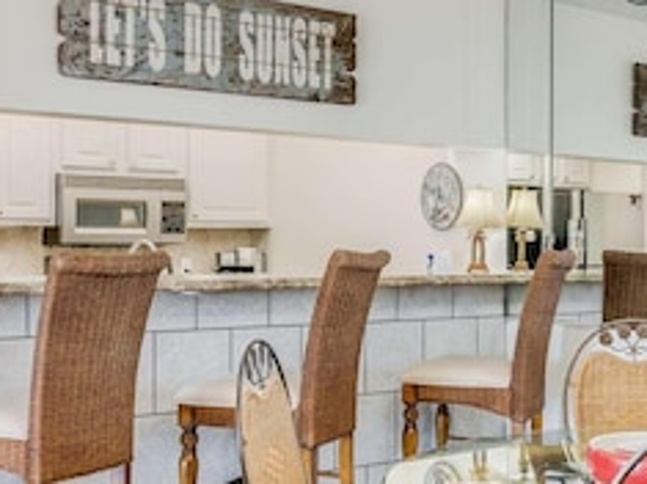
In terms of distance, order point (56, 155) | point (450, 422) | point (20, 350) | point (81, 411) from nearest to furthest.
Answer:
1. point (81, 411)
2. point (20, 350)
3. point (450, 422)
4. point (56, 155)

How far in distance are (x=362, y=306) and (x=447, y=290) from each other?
1.05 meters

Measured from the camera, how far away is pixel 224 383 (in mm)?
3363

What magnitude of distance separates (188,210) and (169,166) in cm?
29

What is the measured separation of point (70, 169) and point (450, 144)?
2558 mm

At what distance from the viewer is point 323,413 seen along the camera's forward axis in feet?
10.6

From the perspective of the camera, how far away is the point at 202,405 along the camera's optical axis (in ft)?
10.8

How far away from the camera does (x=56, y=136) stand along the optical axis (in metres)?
6.12

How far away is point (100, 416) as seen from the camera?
9.38 feet

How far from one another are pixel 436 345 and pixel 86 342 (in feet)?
5.99

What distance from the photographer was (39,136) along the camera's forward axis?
6.07m

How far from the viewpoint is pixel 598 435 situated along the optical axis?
2.55 m

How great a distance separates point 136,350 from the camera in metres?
2.93

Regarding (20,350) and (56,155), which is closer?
(20,350)

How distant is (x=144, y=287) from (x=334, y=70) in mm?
1749

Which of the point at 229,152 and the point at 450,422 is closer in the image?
the point at 450,422

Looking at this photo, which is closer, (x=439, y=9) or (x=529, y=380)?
(x=529, y=380)

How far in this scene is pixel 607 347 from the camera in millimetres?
2803

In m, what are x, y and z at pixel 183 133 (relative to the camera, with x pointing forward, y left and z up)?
(6.44, 0.85, 0.67)

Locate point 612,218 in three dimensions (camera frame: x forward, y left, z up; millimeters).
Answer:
(4243, -1241, 101)

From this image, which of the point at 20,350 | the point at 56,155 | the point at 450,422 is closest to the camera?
the point at 20,350

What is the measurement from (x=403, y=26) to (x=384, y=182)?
2.10 meters

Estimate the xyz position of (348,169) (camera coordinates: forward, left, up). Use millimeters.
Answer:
(6700, -174, 478)
